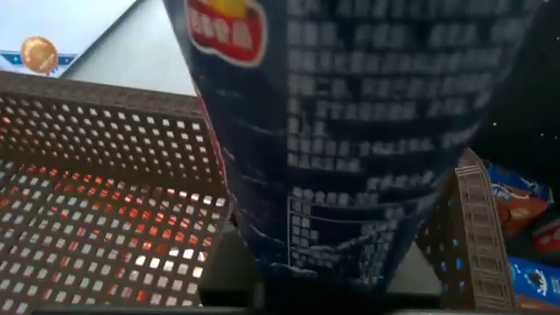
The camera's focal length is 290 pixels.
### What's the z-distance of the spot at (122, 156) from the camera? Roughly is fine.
9 in

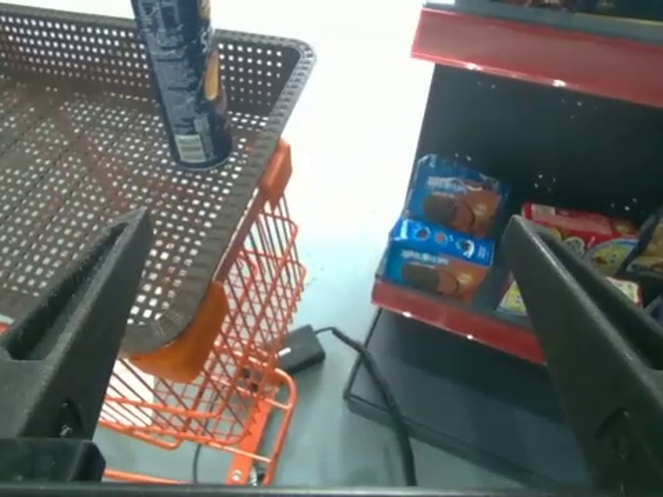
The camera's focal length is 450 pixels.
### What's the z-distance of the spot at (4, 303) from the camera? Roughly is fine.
10 in

